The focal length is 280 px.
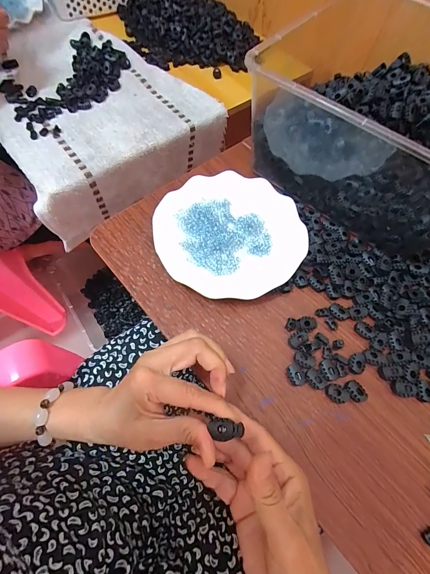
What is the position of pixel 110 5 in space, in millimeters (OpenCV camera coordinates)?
(-235, -635, 637)

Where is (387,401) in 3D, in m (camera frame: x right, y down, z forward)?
(0.181, 0.120, 0.297)

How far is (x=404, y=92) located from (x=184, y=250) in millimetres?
368

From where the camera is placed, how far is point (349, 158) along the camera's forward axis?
1.291ft

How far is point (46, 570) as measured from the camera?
241mm

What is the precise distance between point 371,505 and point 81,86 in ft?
2.349

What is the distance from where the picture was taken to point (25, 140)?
468 mm

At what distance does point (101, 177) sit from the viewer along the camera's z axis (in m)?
0.464

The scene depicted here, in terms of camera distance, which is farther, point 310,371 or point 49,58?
point 49,58

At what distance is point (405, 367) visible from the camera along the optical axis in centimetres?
30.4

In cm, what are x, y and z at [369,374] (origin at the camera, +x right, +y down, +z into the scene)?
(16.8, 9.5, 30.8)

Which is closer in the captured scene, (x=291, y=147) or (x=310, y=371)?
(x=310, y=371)

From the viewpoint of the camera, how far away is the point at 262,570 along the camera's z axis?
8.14 inches

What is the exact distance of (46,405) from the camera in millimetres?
255

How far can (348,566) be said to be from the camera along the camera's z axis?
0.609 meters

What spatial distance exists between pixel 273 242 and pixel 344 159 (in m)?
0.161

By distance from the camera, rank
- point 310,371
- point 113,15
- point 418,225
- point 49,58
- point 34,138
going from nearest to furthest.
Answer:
1. point 310,371
2. point 418,225
3. point 34,138
4. point 49,58
5. point 113,15

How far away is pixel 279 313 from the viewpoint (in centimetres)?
33.6

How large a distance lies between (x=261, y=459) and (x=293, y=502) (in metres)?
0.054

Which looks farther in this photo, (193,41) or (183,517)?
(193,41)

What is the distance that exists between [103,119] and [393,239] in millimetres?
504

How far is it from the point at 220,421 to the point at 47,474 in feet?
0.763

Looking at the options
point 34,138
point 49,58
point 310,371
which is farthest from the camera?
point 49,58
